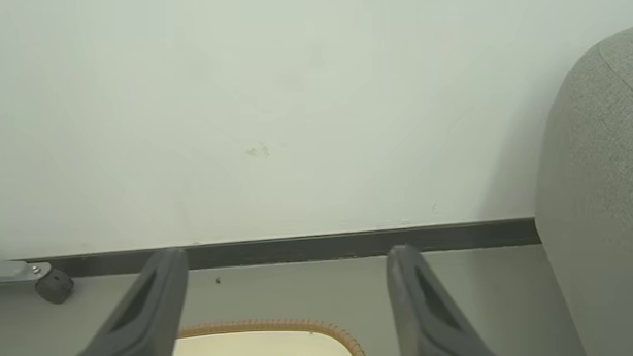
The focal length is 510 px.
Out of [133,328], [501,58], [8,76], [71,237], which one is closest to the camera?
[133,328]

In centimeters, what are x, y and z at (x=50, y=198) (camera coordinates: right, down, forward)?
(-44.8, 3.3, 84.3)

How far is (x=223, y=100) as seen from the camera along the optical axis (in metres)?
0.705

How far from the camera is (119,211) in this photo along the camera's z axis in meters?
0.836

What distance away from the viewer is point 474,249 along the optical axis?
76.0cm

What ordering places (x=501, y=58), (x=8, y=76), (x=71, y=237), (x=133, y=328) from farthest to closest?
1. (x=71, y=237)
2. (x=8, y=76)
3. (x=501, y=58)
4. (x=133, y=328)

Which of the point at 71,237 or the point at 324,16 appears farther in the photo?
the point at 71,237

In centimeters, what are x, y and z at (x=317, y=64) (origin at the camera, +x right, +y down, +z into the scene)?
(0.0, -14.0, 65.9)

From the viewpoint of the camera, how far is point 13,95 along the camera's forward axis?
0.749 metres

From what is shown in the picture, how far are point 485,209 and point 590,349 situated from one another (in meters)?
0.318

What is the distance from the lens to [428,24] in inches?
24.18

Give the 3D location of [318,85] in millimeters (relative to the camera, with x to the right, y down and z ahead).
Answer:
(2, -117, 675)

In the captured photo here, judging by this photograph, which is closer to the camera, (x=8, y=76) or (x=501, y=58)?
(x=501, y=58)

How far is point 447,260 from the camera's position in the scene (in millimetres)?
751

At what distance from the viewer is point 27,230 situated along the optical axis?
889mm

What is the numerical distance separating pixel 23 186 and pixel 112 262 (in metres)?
0.193

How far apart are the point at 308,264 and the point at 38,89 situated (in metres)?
0.477

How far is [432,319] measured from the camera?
90 millimetres

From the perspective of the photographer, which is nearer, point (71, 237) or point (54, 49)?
point (54, 49)

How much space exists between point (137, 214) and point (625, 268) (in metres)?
0.700

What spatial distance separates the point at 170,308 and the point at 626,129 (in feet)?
1.347

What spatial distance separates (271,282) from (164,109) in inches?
12.10

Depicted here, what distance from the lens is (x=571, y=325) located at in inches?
24.01
